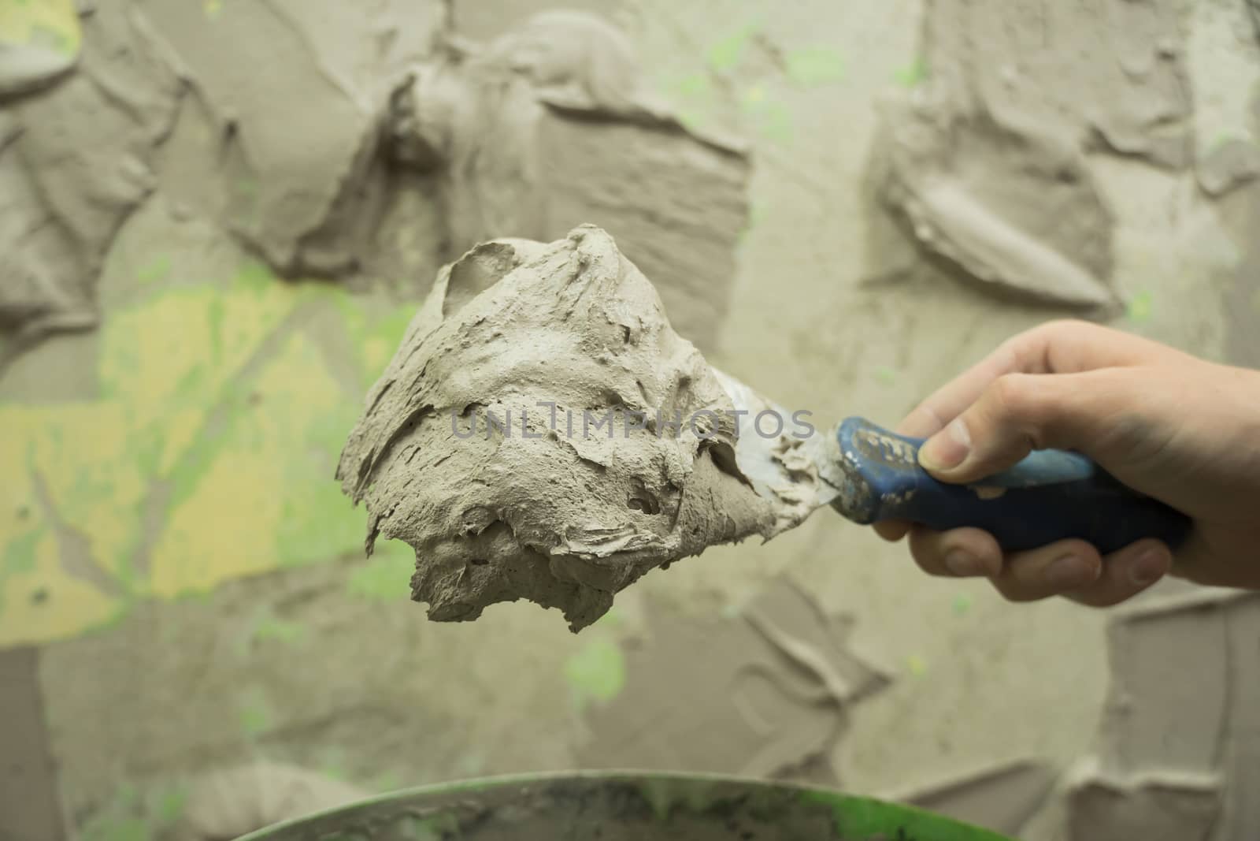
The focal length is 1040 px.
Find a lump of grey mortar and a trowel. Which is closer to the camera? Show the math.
Lump of grey mortar: pixel (541, 464), depth ≈ 28.8 cm
Trowel: pixel (930, 502), depth ≈ 37.4 cm
Depths: 28.8 < 37.4
Answer: lump of grey mortar
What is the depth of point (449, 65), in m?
0.546
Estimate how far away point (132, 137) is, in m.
0.538
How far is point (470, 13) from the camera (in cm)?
55.3
